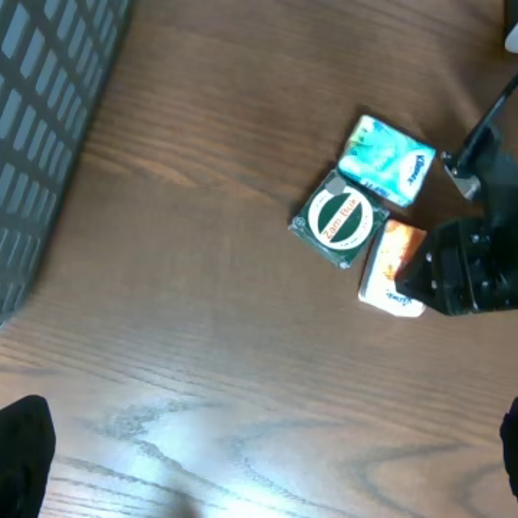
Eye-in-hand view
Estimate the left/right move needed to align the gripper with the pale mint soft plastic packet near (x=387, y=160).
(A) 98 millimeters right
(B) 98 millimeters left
A
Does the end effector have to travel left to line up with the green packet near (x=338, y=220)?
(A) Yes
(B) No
B
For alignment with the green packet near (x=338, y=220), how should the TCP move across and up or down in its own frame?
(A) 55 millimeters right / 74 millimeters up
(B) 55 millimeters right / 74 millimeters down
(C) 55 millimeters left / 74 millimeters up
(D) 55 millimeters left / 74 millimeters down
B
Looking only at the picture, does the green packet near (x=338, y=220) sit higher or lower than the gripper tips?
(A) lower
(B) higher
B
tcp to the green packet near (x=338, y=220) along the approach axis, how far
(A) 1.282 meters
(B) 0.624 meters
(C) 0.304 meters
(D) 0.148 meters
C
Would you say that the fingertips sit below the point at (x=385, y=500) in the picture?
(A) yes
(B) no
B
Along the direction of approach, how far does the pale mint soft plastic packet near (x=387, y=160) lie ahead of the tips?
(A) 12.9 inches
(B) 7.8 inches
A
